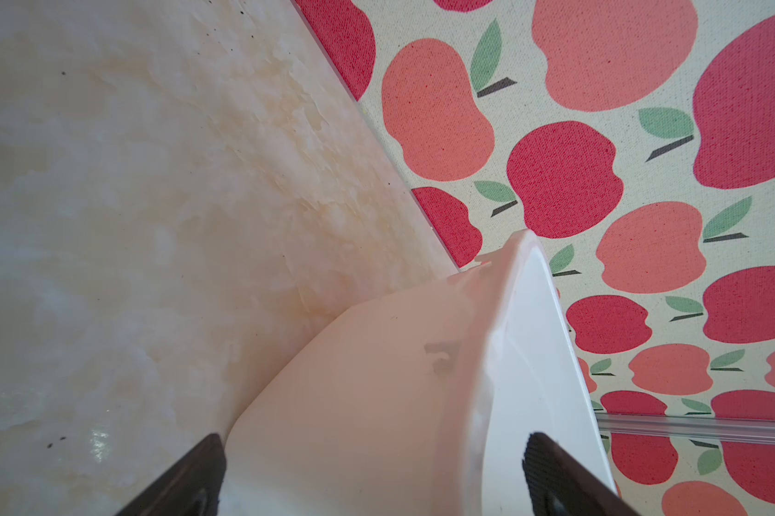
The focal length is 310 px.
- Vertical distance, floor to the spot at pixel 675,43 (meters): 0.314
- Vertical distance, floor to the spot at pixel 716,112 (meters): 0.343
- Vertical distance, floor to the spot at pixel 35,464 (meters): 0.000
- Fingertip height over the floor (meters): 0.153
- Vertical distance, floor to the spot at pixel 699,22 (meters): 0.332
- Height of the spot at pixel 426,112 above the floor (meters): 0.060
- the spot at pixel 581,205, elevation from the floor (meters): 0.199
